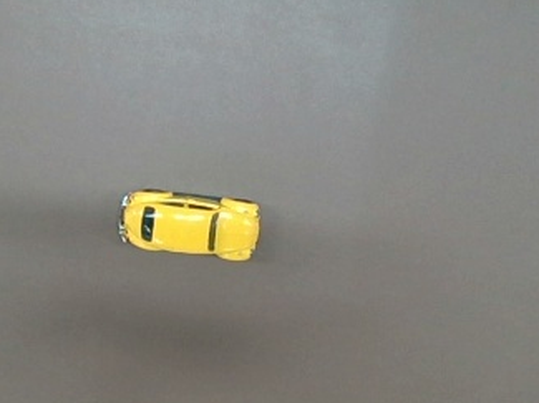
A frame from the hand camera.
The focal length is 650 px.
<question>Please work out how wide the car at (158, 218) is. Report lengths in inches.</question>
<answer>roughly 1.8 in</answer>
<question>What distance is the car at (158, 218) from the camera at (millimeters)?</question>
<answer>roughly 484 mm</answer>
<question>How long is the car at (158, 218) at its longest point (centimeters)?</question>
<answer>roughly 10.6 cm</answer>
